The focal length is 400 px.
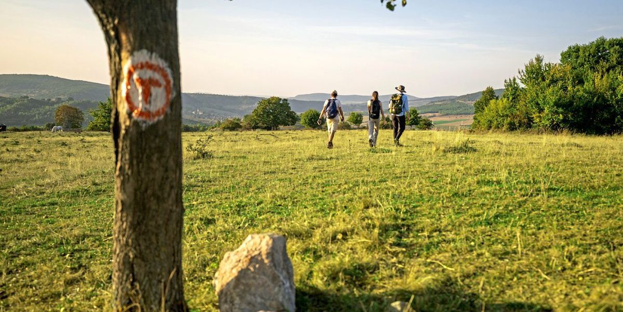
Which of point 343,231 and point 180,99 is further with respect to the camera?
point 343,231

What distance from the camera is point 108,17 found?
9.68 ft

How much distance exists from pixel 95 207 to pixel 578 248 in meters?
7.90

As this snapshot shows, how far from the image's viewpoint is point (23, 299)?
430 cm

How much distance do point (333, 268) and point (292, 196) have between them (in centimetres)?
343

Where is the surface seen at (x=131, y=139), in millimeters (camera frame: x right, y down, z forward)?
(-1375, -129, 3043)

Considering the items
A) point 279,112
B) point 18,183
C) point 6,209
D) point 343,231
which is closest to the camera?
point 343,231

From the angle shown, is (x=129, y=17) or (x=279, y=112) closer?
(x=129, y=17)

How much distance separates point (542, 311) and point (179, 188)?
3114 millimetres

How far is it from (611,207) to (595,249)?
169cm

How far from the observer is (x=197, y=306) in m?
3.71

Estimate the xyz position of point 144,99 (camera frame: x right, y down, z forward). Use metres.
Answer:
(-1.26, -0.42, 2.98)

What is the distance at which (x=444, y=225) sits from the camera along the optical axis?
511 cm

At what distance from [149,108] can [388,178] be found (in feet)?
19.7

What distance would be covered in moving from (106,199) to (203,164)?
13.8 feet

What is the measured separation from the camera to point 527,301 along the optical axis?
10.9 ft

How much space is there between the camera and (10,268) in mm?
5062

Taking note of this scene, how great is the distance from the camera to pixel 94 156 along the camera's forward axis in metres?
16.6

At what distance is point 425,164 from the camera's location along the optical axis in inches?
376

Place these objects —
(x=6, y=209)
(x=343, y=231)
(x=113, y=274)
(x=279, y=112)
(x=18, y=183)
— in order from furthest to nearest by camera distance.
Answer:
1. (x=279, y=112)
2. (x=18, y=183)
3. (x=6, y=209)
4. (x=343, y=231)
5. (x=113, y=274)

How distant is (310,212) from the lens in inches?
245

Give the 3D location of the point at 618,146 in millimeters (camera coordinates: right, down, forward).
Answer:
(9623, -301, 12492)

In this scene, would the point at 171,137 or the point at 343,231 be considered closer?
the point at 171,137
